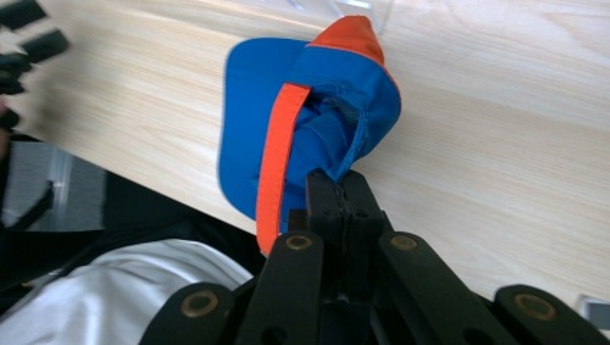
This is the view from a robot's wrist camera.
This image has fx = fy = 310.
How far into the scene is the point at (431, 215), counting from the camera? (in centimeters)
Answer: ~27.6 cm.
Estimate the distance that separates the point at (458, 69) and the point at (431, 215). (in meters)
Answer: ~0.125 m.
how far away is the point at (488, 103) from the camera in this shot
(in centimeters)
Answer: ~25.0 cm.
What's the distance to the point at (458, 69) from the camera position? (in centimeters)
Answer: ~25.4 cm.
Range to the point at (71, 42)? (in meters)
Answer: ~0.384 m.
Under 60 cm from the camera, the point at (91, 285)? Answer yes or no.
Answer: Yes.
